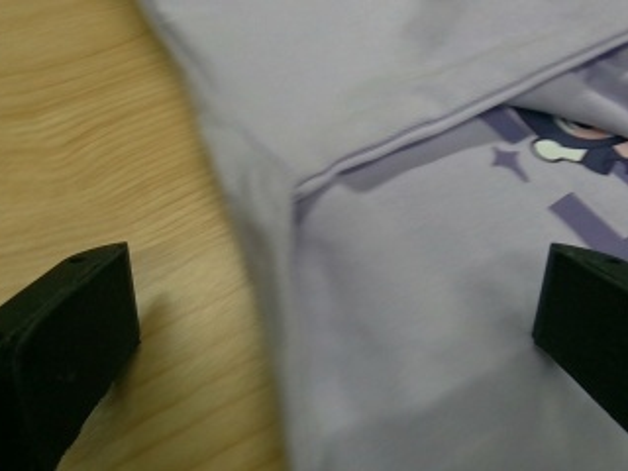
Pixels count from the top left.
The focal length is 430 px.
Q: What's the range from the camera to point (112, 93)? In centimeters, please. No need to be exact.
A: 13 cm
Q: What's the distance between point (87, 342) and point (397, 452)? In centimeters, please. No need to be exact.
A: 6 cm
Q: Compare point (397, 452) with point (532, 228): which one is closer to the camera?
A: point (397, 452)
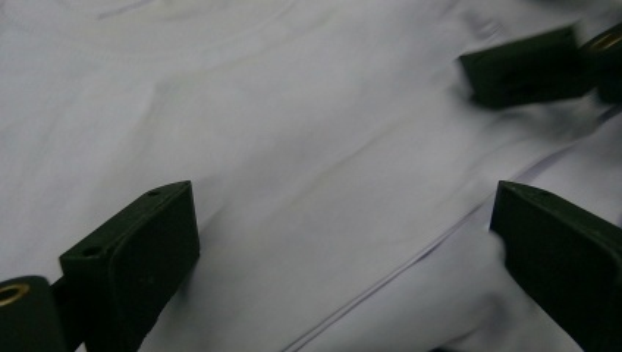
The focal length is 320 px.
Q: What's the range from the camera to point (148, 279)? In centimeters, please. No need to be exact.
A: 7 cm
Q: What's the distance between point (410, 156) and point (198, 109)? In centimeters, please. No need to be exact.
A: 8 cm
